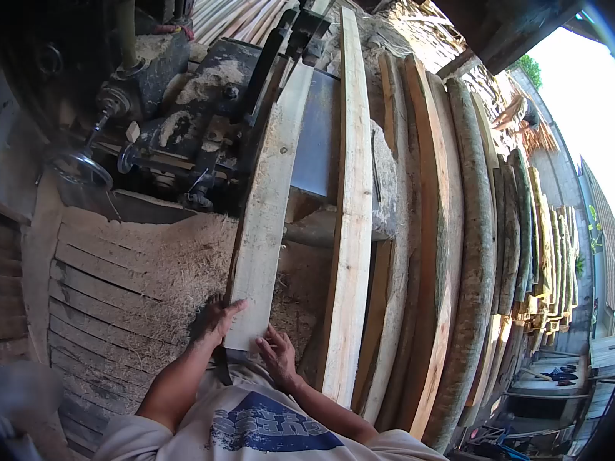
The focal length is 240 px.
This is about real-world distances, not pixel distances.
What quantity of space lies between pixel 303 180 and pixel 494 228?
1382 mm

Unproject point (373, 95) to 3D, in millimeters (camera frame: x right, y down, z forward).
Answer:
(588, -1172, 1770)

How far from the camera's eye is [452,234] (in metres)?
1.20

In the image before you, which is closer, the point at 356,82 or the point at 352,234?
the point at 352,234

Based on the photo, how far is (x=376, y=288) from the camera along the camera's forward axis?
1058 millimetres

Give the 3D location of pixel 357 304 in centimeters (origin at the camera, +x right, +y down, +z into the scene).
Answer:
(15.6, 22.9, 70.3)

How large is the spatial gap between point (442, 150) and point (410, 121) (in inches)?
13.27

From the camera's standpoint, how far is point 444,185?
1130 mm

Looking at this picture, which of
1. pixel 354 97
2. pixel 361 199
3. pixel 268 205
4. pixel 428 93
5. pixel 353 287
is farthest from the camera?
pixel 428 93

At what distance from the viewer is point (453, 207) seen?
1.24 m

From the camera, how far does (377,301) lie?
1.02m

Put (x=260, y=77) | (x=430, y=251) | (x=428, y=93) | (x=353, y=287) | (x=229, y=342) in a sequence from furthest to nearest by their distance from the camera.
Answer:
(x=428, y=93), (x=430, y=251), (x=353, y=287), (x=229, y=342), (x=260, y=77)

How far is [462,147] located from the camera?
52.40 inches

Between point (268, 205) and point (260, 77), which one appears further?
point (268, 205)

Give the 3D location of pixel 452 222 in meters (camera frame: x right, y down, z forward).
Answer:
(0.866, -0.050, 1.223)

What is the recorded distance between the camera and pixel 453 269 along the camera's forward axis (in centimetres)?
113.8

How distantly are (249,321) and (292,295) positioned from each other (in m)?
0.92

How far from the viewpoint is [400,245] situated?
42.49 inches

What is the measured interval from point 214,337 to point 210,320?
0.05 meters

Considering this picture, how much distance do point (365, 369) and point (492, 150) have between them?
1877mm

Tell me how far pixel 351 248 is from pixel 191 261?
0.89m

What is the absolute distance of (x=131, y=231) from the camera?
1.06 meters

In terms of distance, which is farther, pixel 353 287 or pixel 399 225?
pixel 399 225
